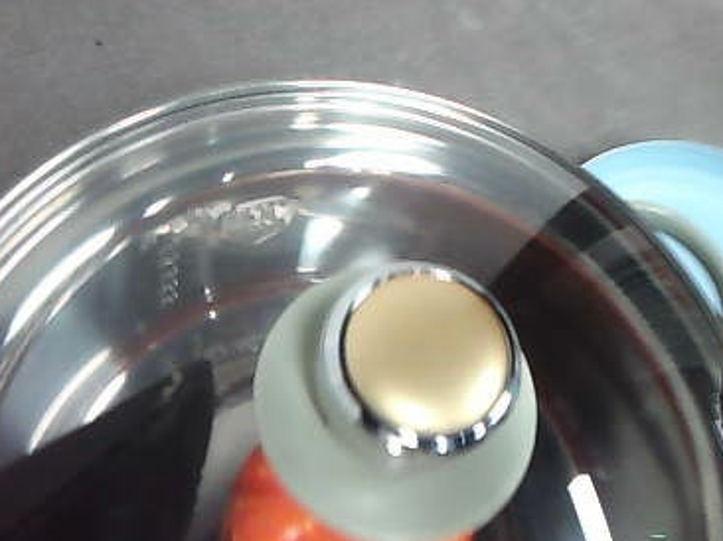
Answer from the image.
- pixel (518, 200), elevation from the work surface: 13 cm
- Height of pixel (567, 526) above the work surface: 6 cm
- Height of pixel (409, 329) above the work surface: 20 cm
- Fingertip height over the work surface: 26 cm
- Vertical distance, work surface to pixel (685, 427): 12 cm
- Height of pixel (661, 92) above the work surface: 0 cm
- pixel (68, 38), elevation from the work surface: 0 cm
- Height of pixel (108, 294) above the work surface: 11 cm
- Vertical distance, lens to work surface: 38 cm
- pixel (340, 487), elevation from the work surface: 17 cm
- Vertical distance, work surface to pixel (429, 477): 18 cm
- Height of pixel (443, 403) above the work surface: 20 cm
